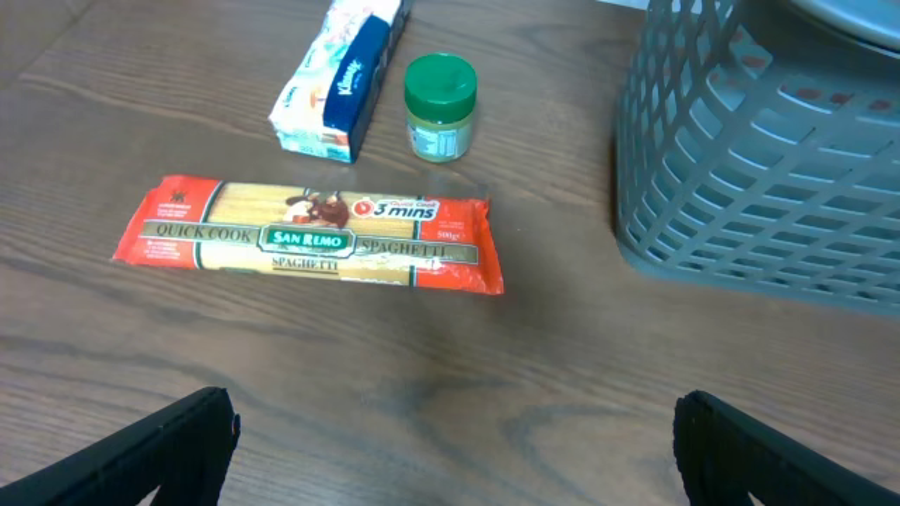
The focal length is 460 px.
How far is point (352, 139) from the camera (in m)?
0.435
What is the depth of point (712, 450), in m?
0.081
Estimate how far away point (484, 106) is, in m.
0.507
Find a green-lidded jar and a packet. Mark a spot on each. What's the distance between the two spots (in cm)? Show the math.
Green-lidded jar: pixel (442, 78), depth ≈ 40.4 cm
Packet: pixel (211, 224), depth ≈ 38.3 cm
Gap across the image ≈ 23.4 cm
Depth gap = 40.4 − 38.3 = 2.1 cm
Total distance = √(gap across the image² + depth gap²) = √(23.4² + 2.1²) = 23.5 cm
